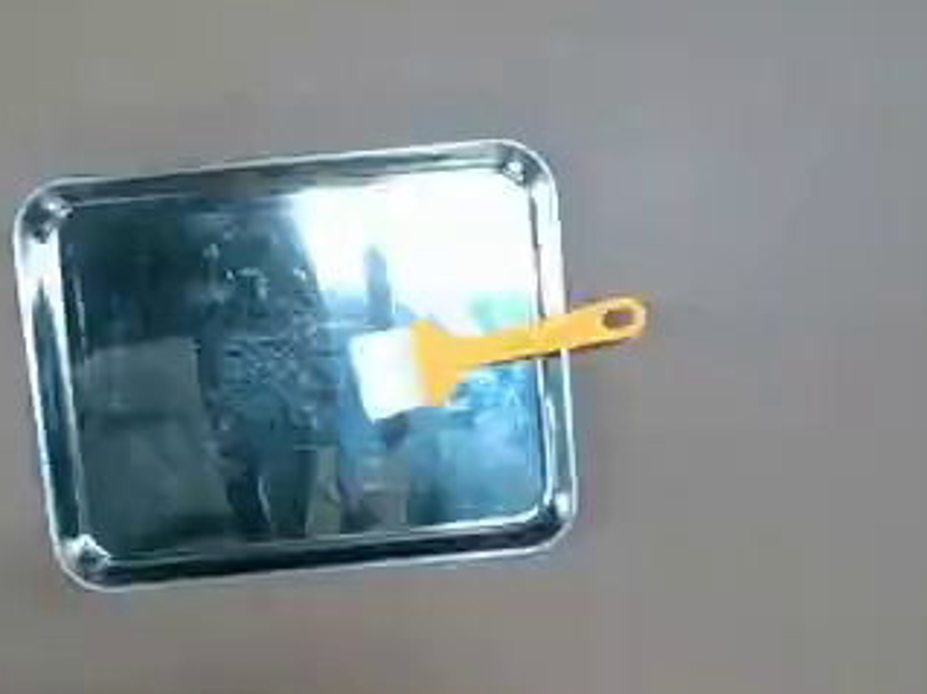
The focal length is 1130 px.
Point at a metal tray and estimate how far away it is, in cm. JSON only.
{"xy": [91, 521], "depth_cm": 57.8}
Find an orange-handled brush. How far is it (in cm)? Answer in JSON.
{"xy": [480, 347], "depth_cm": 56.6}
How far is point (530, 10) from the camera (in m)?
0.558
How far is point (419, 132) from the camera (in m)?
0.564
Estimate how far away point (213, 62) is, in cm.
55.7
